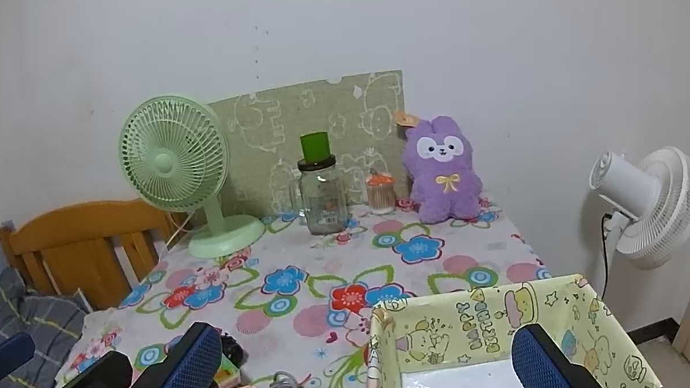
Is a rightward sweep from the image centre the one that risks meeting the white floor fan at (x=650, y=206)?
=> yes
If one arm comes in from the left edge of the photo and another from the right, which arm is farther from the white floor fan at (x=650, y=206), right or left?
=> left
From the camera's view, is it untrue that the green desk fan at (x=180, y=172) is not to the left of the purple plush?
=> yes
